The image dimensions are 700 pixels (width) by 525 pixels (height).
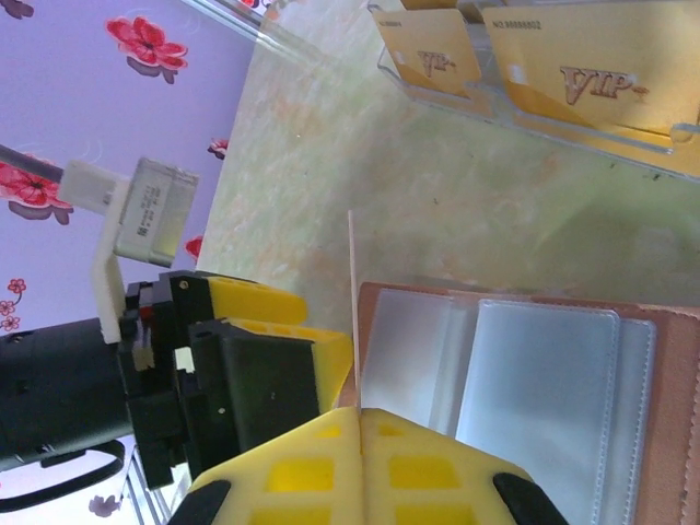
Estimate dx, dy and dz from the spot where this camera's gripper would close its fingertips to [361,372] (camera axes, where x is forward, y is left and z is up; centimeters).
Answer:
(14.7, -0.3, -2.5)

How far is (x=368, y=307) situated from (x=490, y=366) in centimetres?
10.0

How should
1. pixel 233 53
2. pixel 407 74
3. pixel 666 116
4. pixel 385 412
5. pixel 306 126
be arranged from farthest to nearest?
pixel 233 53 → pixel 306 126 → pixel 407 74 → pixel 666 116 → pixel 385 412

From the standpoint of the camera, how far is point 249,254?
45.1 centimetres

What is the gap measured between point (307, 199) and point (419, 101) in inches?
5.39

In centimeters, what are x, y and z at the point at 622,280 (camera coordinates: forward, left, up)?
(14.6, -9.3, -0.6)

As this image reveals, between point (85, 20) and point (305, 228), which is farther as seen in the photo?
point (85, 20)

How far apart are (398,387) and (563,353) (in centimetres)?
8.6

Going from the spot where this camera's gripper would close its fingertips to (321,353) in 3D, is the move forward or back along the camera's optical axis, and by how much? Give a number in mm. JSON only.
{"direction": "forward", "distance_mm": 81}

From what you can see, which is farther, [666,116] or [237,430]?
[237,430]

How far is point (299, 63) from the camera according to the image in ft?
1.582

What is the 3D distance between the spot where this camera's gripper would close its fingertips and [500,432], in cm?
8.9

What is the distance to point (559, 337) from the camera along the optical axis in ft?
0.495

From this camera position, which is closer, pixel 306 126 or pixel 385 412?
pixel 385 412

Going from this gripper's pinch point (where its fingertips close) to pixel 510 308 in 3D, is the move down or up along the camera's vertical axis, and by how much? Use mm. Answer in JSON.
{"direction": "up", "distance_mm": 18}

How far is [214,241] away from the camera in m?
0.577

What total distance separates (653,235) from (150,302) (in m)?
0.206

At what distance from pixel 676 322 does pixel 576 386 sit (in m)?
0.036

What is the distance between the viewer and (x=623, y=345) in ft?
0.452

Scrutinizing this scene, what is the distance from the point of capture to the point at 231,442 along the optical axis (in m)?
0.167

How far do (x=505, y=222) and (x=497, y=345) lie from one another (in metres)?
0.058

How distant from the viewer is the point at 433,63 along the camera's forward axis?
225 millimetres

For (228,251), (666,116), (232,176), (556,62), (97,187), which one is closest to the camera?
(666,116)

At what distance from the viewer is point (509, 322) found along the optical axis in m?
0.167

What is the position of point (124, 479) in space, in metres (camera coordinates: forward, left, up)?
(0.647, 0.351, -0.332)

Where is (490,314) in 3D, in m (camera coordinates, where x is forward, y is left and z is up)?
(0.174, -0.056, -0.021)

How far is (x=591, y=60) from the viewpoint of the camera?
139 mm
